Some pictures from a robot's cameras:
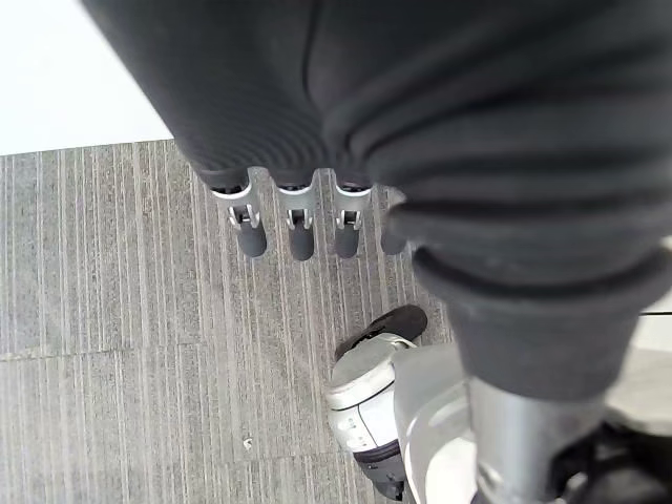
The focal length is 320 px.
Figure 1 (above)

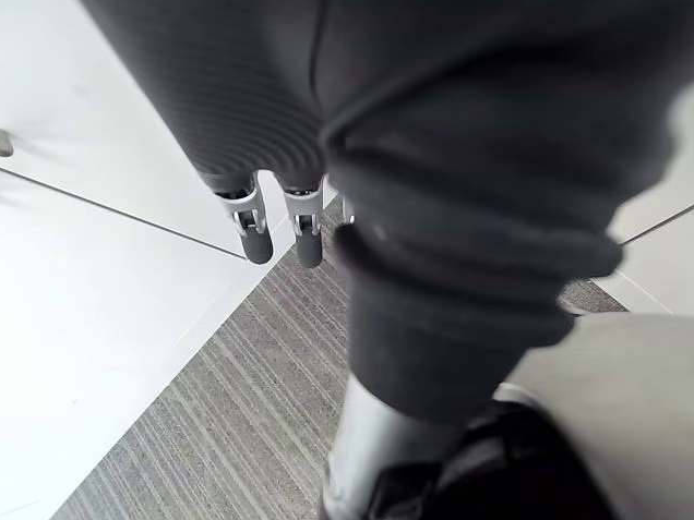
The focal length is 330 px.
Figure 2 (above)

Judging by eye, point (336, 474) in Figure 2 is 0.101 m from the camera.
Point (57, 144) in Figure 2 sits 0.279 m from the camera.
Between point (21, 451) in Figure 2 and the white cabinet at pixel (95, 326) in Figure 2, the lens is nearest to the white cabinet at pixel (95, 326) in Figure 2.
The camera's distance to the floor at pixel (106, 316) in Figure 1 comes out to 0.553 m.
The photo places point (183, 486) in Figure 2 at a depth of 0.662 m.
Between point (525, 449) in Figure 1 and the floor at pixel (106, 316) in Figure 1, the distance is 0.655 m.
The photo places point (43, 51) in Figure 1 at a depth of 0.394 m.
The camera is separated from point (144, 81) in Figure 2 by 0.067 m.
